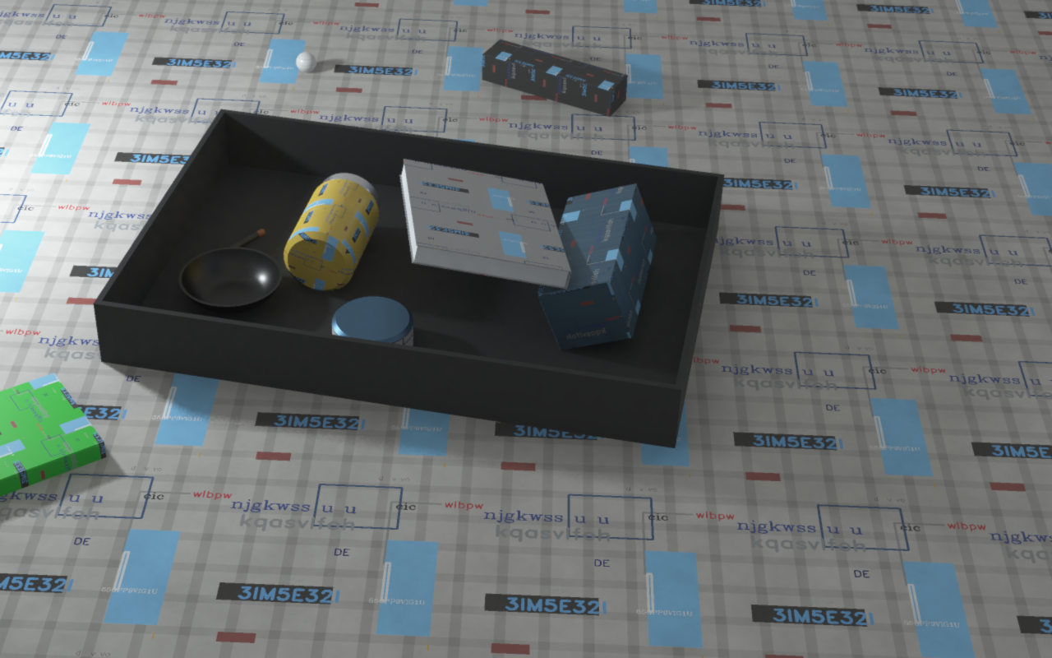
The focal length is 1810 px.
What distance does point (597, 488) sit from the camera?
1746 mm

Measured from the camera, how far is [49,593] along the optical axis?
1.611 metres

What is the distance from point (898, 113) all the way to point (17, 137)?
43.83 inches

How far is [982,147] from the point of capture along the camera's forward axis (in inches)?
89.68

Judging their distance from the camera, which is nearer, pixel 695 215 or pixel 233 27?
pixel 695 215

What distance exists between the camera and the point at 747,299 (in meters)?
2.001

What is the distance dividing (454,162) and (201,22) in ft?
1.811

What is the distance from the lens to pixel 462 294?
6.518 ft

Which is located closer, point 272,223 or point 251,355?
point 251,355

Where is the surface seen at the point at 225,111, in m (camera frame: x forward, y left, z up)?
(2.141, 0.356, 0.257)

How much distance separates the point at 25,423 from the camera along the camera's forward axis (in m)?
1.764

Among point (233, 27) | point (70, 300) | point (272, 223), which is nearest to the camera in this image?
point (70, 300)

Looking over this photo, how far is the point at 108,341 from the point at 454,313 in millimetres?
367

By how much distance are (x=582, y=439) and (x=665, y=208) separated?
0.403 metres

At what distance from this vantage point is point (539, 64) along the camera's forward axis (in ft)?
7.648

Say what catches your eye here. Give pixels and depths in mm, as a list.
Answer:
- ball (306, 62): 2355 mm
- jar (333, 232): 1941 mm

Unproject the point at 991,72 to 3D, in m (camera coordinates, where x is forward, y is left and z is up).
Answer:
(2.434, -0.627, 0.345)

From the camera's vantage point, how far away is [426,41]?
2.451 metres
